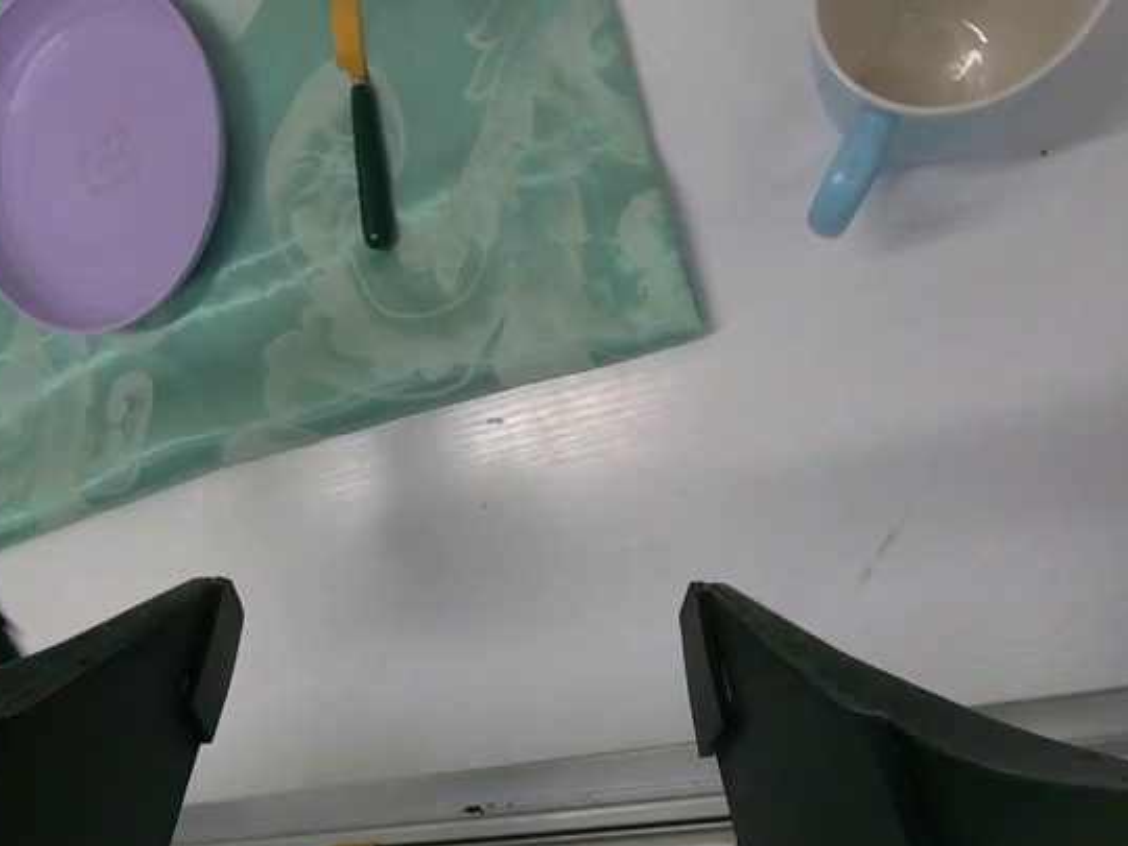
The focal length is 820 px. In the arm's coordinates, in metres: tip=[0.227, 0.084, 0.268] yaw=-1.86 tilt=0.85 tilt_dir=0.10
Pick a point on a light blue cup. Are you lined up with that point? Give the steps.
Light blue cup: at (943, 86)
Spot straight below the gripper: (695, 483)
Gap right in the picture ≈ 0.095 m
Gap up in the picture ≈ 0.164 m
Picture right, in the arm's axes = (cos(yaw), sin(yaw)) = (cos(-1.86), sin(-1.86)) = (-0.285, -0.958)
Picture up, in the arm's axes = (-sin(yaw), cos(yaw)) = (0.958, -0.285)
Move = gap right × picture right + gap up × picture up = 0.095 × (-0.285, -0.958) + 0.164 × (0.958, -0.285) = (0.130, -0.138) m
Goal = tip + move = (0.227, 0.084) + (0.130, -0.138) = (0.357, -0.054) m
Length of the move = √(0.130² + (-0.138)²) = 0.190 m
Lined up (within 0.02 m)? 0.190 ≥ 0.02, so no
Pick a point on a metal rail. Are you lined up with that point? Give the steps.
Metal rail: at (491, 807)
Spot straight below the gripper: (695, 483)
Gap right in the picture ≈ -0.105 m
Gap up in the picture ≈ -0.181 m
Picture right, in the arm's axes = (cos(yaw), sin(yaw)) = (cos(-1.86), sin(-1.86)) = (-0.285, -0.958)
Picture up, in the arm's axes = (-sin(yaw), cos(yaw)) = (0.958, -0.285)
Move = gap right × picture right + gap up × picture up = -0.105 × (-0.285, -0.958) + (-0.181) × (0.958, -0.285) = (-0.143, 0.152) m
Goal = tip + move = (0.227, 0.084) + (-0.143, 0.152) = (0.084, 0.236) m
Length of the move = √((-0.143)² + 0.152²) = 0.209 m
Lined up (within 0.02 m)? 0.209 ≥ 0.02, so no
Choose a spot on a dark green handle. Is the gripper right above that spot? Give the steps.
Dark green handle: at (360, 145)
Spot straight below the gripper: (695, 483)
Gap right in the picture ≈ -0.167 m
Gap up in the picture ≈ 0.167 m
Picture right, in the arm's axes = (cos(yaw), sin(yaw)) = (cos(-1.86), sin(-1.86)) = (-0.285, -0.958)
Picture up, in the arm's axes = (-sin(yaw), cos(yaw)) = (0.958, -0.285)
Move = gap right × picture right + gap up × picture up = -0.167 × (-0.285, -0.958) + 0.167 × (0.958, -0.285) = (0.208, 0.112) m
Goal = tip + move = (0.227, 0.084) + (0.208, 0.112) = (0.435, 0.196) m
Length of the move = √(0.208² + 0.112²) = 0.236 m
Lined up (within 0.02 m)? 0.236 ≥ 0.02, so no
